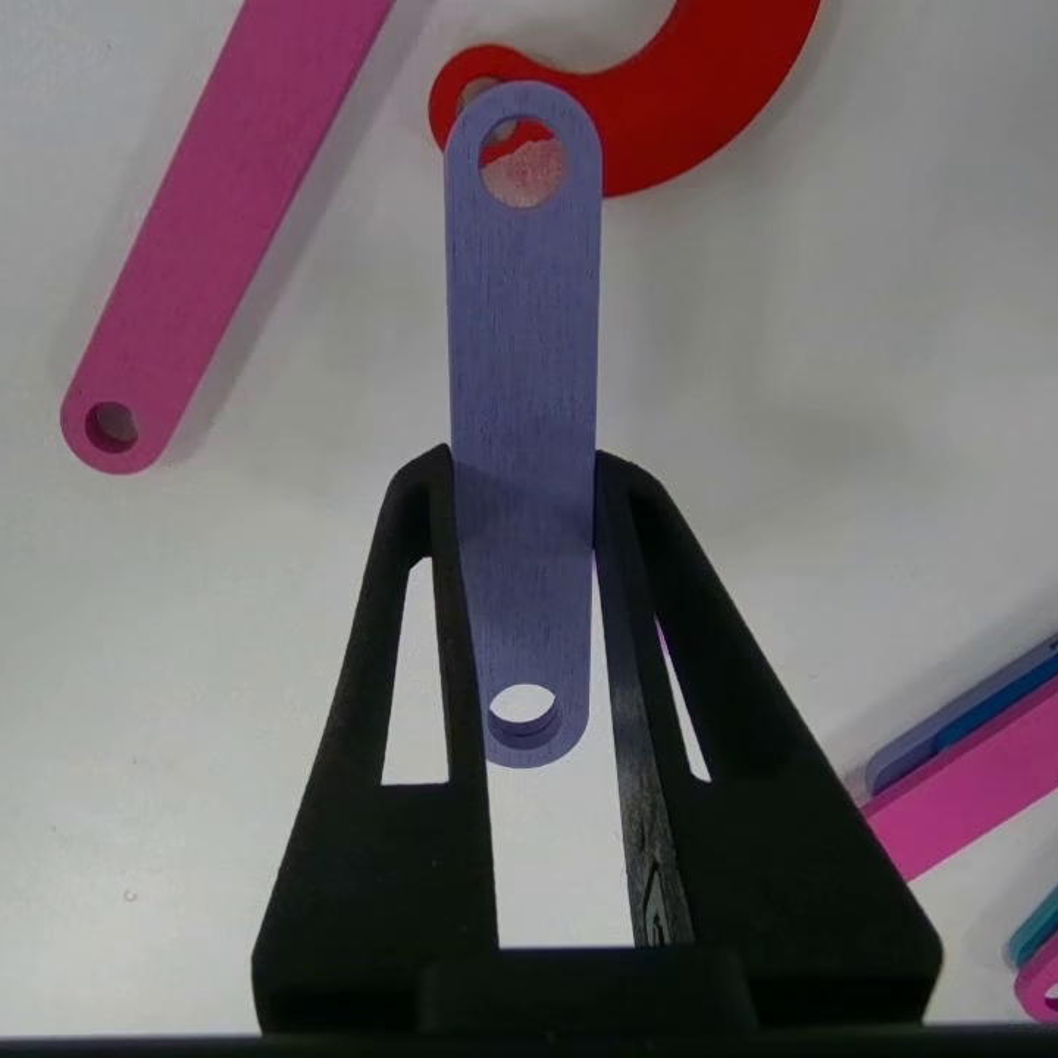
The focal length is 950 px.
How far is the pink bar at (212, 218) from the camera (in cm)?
14.0
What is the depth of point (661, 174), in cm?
14.2
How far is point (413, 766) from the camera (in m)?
0.19
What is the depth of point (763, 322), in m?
0.16
